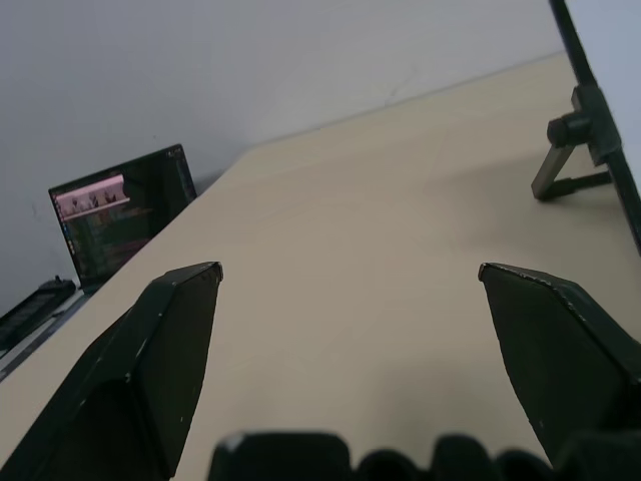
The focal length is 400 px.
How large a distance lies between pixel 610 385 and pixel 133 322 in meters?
0.078

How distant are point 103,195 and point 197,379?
738 mm

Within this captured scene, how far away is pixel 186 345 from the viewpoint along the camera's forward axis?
0.078 metres

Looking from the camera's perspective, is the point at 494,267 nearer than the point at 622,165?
Yes

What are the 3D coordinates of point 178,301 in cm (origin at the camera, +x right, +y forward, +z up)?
(-2.7, 7.4, -1.1)

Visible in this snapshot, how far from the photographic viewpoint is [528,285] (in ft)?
0.271

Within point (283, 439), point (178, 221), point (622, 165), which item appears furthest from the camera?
point (178, 221)

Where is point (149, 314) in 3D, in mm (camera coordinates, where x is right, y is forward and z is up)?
(-30, 68, -12)

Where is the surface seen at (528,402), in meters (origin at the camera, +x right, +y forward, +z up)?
(0.044, 0.083, -0.034)

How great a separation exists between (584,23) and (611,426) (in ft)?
0.524

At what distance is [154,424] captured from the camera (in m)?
0.065

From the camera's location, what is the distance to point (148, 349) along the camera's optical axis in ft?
0.207

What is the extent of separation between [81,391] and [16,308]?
2.549 feet

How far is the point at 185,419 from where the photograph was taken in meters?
0.077

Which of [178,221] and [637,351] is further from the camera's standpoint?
[178,221]

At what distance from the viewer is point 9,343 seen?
563 millimetres

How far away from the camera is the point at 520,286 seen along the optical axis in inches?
3.38

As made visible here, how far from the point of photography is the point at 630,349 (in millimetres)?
63

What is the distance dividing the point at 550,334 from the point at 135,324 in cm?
7.6

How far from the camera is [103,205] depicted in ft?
2.351

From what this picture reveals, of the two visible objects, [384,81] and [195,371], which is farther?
[384,81]

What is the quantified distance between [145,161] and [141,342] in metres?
0.701

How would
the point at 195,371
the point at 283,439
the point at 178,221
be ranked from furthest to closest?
the point at 178,221 > the point at 195,371 > the point at 283,439
